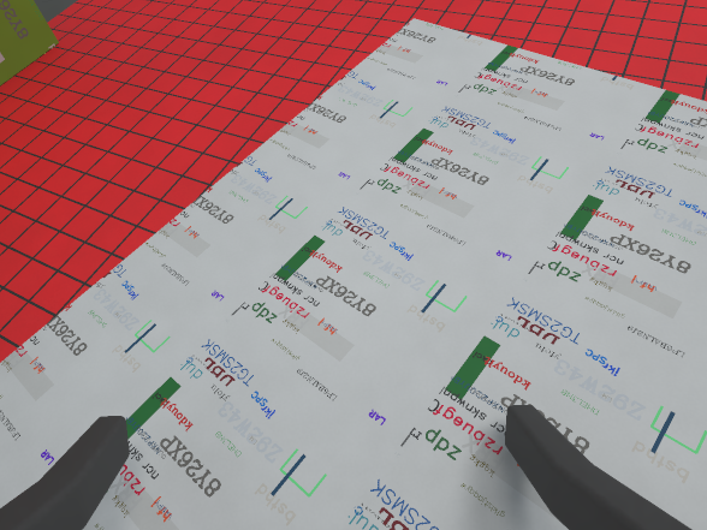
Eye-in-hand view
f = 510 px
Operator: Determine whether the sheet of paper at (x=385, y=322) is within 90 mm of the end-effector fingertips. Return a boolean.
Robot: true
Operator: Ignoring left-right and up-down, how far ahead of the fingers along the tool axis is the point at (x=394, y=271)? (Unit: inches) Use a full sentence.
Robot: Projected onto the approach axis, the distance from the fingertips to the point at (x=394, y=271) comes to 1.9 in.
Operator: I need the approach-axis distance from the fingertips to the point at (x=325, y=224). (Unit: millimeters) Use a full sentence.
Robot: Only counting the approach direction, the point at (x=325, y=224) is forward of the fingertip plane by 69 mm.
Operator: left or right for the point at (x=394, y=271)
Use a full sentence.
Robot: To line up with the point at (x=394, y=271), the gripper must shift right.
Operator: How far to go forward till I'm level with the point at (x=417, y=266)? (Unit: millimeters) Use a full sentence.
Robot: The gripper's remaining advance to be level with the point at (x=417, y=266) is 49 mm.
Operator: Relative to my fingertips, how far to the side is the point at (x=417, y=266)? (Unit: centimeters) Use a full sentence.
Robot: The arm's lateral step to align the jaws with the point at (x=417, y=266) is 3.4 cm right.
